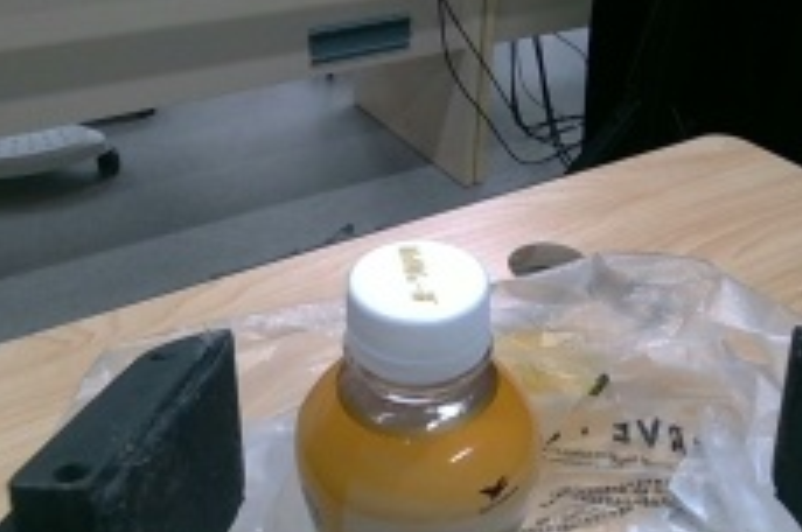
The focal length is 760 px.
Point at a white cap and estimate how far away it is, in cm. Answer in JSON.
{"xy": [418, 327], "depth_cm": 14.6}
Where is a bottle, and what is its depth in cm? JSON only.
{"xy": [418, 435], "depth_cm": 16.0}
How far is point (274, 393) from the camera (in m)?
0.289
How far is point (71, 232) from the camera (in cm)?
159.6
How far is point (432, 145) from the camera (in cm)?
185.3
